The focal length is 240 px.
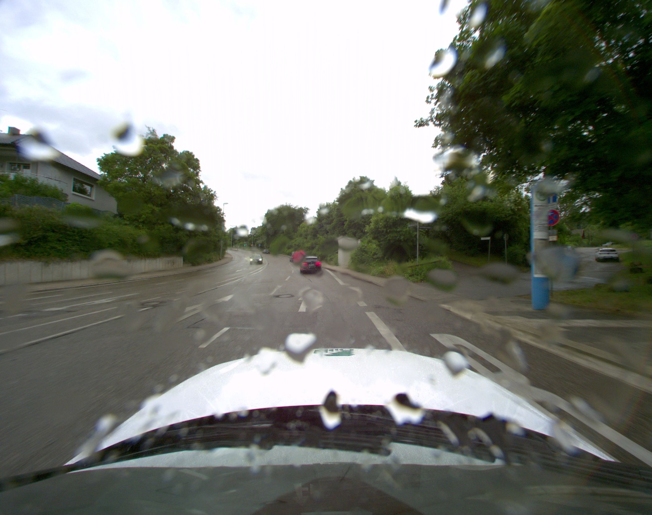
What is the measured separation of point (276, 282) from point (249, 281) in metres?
2.05

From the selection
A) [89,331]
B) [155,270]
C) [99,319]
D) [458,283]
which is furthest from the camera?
[155,270]

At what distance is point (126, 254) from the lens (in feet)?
64.4

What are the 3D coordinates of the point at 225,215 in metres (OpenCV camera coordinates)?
(-13.66, -5.27, 31.77)

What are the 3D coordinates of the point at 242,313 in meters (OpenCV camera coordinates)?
(-2.38, 1.55, 6.60)

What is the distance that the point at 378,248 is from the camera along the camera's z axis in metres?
19.8

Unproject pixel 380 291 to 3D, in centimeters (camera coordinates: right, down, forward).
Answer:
(225, 157, 1093)

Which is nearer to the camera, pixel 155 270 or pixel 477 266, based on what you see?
pixel 477 266

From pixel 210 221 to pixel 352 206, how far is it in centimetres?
2438

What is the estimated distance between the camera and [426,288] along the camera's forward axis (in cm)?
1139

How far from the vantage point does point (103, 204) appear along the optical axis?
26.9 metres

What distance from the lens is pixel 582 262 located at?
29.7 meters

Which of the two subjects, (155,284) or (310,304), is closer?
(310,304)

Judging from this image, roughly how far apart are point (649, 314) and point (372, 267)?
1449 centimetres

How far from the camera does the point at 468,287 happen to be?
1143 centimetres

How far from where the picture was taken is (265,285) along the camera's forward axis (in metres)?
13.1

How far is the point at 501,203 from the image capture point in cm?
1902

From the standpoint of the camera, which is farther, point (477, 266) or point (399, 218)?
point (477, 266)

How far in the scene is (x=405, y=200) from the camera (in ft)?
59.6

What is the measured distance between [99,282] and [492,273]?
995 inches

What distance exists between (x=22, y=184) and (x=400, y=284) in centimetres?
2582

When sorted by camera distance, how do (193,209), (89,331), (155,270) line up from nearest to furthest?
(89,331) < (155,270) < (193,209)

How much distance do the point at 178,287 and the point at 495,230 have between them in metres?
29.7
